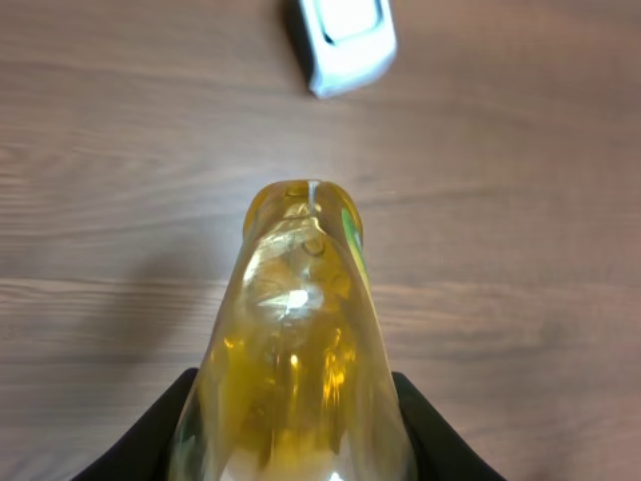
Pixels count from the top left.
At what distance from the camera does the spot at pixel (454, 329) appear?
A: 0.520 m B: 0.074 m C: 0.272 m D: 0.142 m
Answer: A
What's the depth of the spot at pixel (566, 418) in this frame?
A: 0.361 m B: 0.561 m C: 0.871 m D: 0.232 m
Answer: B
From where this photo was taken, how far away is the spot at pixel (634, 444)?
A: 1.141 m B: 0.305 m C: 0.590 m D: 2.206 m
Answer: C
